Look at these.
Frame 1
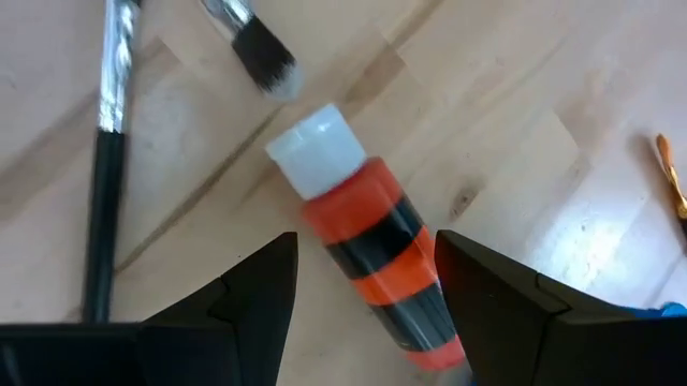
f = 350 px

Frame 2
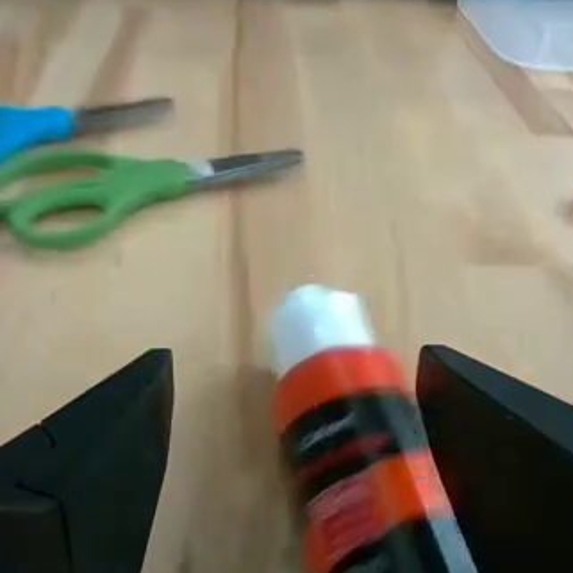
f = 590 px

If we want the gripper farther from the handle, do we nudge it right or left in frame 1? right
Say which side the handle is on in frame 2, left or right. left
